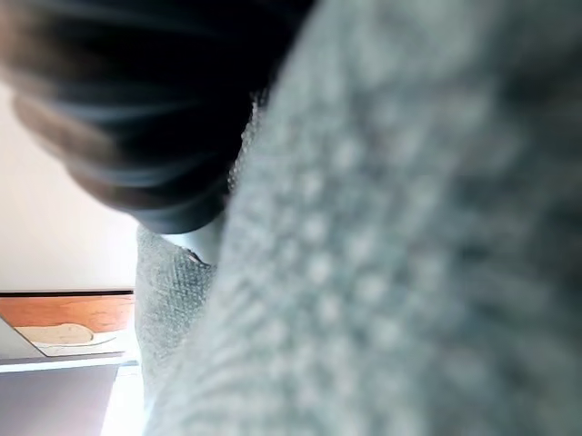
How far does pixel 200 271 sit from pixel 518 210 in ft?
0.26

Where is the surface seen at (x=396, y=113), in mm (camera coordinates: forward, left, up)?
(74, -30, 30)

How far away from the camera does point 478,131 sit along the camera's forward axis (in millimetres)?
65

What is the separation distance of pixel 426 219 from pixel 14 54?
0.07 m

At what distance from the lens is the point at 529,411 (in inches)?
1.58

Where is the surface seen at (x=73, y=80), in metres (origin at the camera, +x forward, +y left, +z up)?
(0.046, 0.033, 0.024)

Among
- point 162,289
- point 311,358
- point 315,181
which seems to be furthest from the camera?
point 162,289

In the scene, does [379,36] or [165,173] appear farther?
[165,173]

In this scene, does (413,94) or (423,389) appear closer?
(423,389)

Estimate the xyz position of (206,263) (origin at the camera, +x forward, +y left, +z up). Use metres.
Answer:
(0.090, 0.022, -0.010)

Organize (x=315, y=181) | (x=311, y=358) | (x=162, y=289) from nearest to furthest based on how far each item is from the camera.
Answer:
(x=311, y=358) → (x=315, y=181) → (x=162, y=289)

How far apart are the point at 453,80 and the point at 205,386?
3.40 inches

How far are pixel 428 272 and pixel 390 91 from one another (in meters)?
0.04

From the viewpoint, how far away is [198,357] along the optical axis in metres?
0.05

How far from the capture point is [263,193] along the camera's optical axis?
0.215 ft

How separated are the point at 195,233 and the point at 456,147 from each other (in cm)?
7.0

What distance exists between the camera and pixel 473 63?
0.07m

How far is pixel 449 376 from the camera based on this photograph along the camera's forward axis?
0.146ft

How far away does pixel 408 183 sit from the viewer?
0.06 m

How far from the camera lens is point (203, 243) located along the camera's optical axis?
0.08 metres

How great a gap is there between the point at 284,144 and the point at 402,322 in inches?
1.52

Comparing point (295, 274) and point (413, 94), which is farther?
point (413, 94)

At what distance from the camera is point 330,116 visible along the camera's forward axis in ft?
0.22
